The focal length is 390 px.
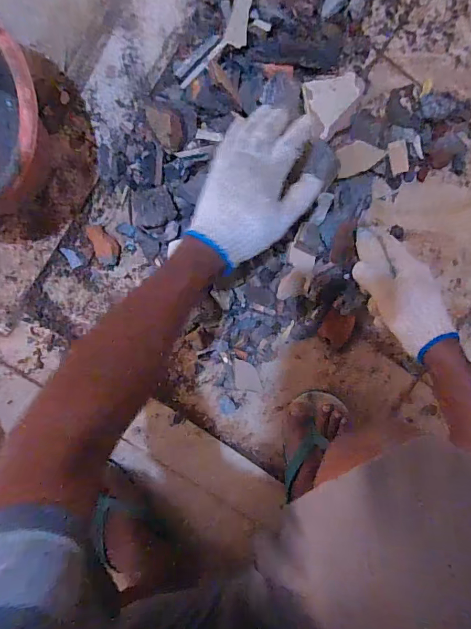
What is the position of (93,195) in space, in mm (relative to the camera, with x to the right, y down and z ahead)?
(-202, -163, 590)

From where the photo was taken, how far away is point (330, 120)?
0.570 m

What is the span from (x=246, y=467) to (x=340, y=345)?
23.8cm

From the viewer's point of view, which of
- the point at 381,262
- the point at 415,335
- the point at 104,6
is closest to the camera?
the point at 415,335

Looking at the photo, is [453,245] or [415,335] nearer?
[415,335]

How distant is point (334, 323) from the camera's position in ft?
1.942

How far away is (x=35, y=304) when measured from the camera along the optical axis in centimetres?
58.9

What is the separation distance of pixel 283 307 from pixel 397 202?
0.227m

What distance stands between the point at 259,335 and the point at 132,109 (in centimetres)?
35.5

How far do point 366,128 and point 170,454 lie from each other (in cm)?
55.4

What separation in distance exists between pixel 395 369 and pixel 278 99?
40.7 cm

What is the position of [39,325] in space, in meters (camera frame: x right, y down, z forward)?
(-0.290, 0.021, 0.589)

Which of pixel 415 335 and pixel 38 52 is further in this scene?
pixel 38 52

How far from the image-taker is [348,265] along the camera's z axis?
1.859 ft

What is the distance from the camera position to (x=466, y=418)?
43.0 cm

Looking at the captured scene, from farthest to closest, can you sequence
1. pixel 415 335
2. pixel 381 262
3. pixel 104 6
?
pixel 104 6, pixel 381 262, pixel 415 335

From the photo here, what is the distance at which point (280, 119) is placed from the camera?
0.467m

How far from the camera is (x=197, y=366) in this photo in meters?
0.597

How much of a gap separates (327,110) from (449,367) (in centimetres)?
37.4

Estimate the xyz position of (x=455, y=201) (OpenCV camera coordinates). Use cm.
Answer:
(32.3, -15.9, 59.8)

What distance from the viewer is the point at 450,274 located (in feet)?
1.966

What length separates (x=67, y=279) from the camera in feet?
1.951
